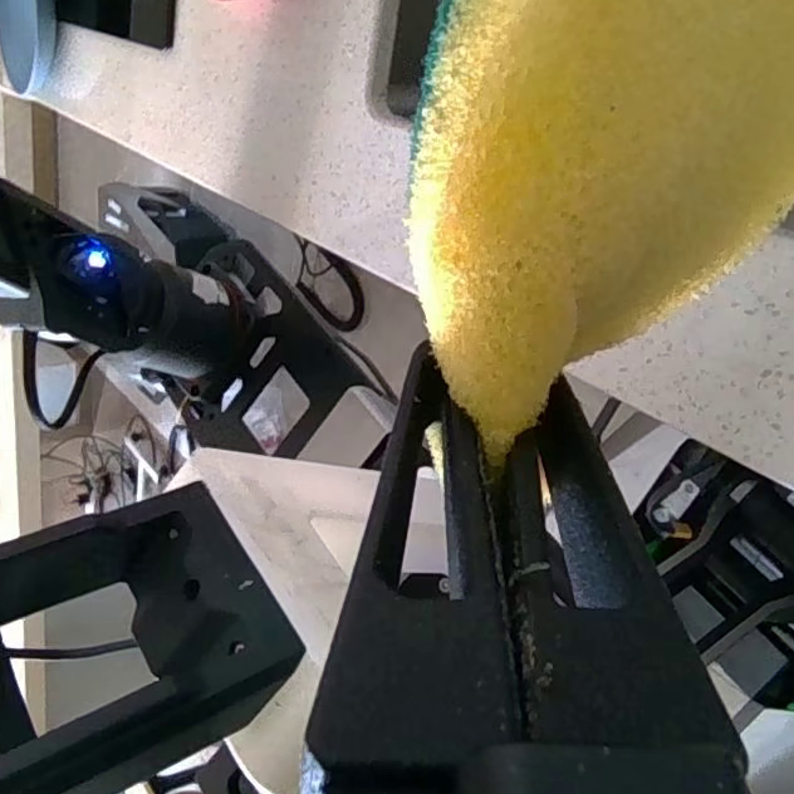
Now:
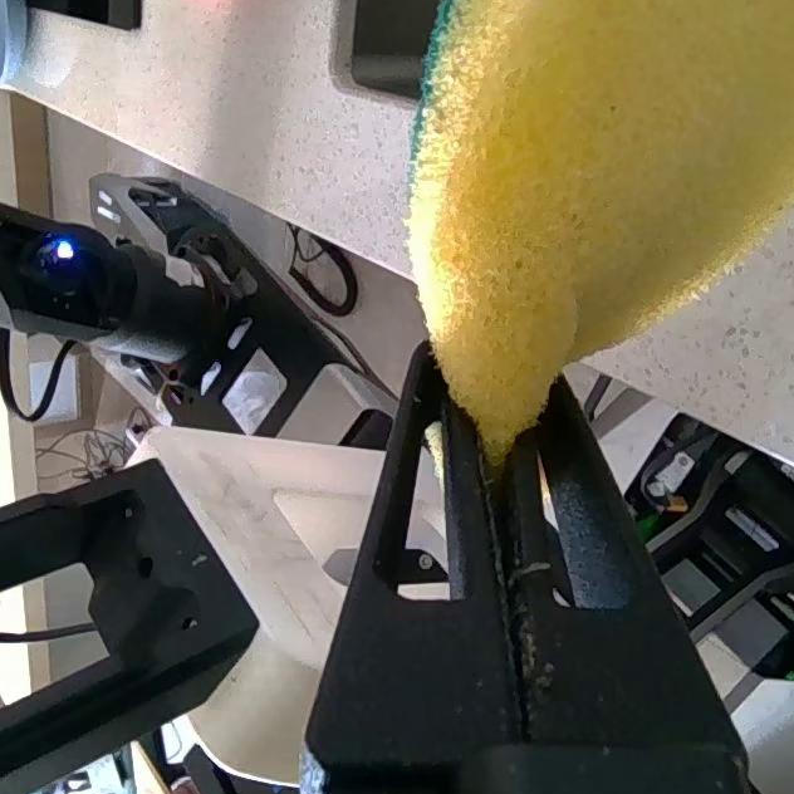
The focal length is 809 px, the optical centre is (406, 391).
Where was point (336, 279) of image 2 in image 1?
[343, 294]
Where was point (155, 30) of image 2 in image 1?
[187, 50]
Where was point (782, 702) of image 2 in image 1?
[782, 732]
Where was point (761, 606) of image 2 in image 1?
[764, 635]
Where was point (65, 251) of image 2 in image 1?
[97, 260]
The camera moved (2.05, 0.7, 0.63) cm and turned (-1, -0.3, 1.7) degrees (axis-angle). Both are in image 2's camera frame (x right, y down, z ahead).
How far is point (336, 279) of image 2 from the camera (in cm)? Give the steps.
Same point in image 1: (343, 294)
Lens distortion: small
Corrected for the turn = (343, 294) rotated by (1, 0.3, -1.7) degrees = (344, 282)
Shift in x = 344 − 336 = 8 px, too small to triangulate
Depth ≈ 207.8 cm
